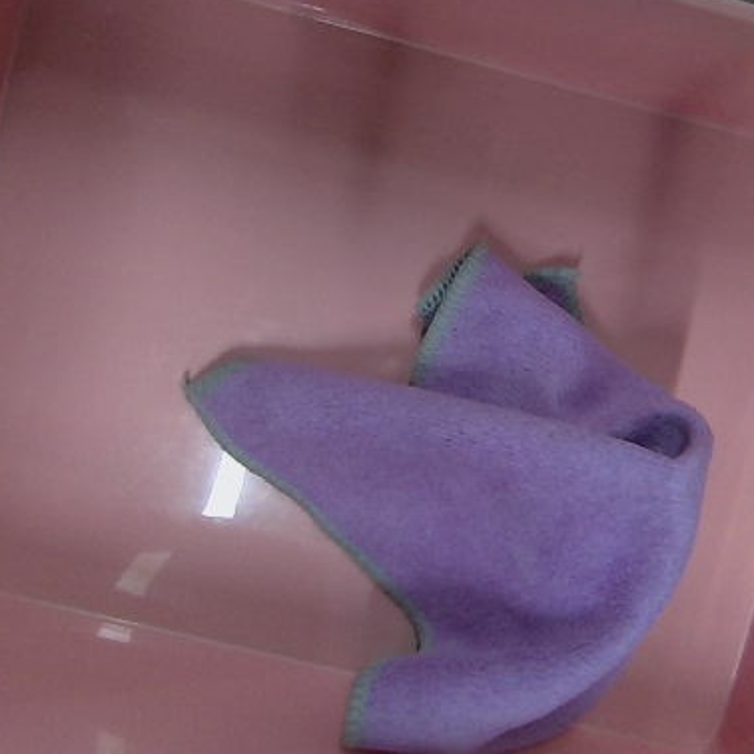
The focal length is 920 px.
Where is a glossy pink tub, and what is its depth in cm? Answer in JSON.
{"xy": [142, 106], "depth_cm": 31.1}
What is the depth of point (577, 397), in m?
0.30
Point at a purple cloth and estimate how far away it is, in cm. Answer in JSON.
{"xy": [513, 493], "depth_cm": 28.3}
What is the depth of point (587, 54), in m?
0.28
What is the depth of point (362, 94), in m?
0.31
